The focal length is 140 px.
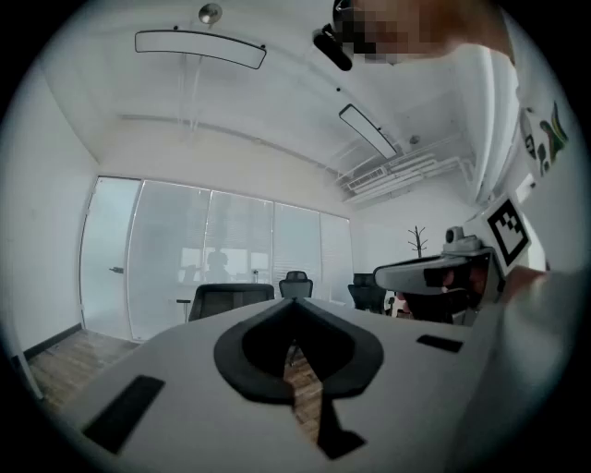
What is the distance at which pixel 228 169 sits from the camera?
2124 mm

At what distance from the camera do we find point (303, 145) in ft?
8.51

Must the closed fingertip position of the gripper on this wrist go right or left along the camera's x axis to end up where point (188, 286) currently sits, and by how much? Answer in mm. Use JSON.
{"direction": "left", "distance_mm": 1459}

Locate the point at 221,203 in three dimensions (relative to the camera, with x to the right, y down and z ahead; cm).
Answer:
(-116.2, -48.5, 199.7)

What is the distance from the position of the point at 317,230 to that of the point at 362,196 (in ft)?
5.06

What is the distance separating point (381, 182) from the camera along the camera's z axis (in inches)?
108.90

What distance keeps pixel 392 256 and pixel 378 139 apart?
8.134 ft

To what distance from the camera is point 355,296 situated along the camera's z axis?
6.061ft

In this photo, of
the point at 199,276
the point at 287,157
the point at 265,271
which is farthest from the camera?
the point at 287,157

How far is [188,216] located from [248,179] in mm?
1177

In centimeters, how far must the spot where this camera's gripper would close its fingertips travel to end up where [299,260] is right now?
256.2

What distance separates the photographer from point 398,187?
268.7 centimetres

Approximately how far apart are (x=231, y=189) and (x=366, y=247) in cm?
334.8

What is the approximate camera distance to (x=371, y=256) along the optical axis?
10.613 ft

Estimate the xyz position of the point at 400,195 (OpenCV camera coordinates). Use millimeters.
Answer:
(2572, -969, 2889)

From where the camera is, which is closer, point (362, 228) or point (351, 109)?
point (351, 109)

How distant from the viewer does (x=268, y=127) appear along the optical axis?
215.2 cm

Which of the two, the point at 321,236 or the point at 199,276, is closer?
the point at 199,276

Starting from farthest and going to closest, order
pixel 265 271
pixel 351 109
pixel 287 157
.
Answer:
pixel 287 157 → pixel 265 271 → pixel 351 109

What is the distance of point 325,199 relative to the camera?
3.35 m

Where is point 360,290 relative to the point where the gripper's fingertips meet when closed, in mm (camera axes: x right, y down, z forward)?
(904, 733, 1668)

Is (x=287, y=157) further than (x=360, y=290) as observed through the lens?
Yes

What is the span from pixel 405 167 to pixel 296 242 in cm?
282.8

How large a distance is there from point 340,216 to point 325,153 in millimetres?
1603

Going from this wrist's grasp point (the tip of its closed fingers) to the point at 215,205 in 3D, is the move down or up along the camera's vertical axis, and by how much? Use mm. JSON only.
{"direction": "up", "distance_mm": 502}

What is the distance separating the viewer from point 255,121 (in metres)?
2.02

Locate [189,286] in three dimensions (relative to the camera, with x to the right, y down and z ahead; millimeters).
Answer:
(-1442, 712, 1565)
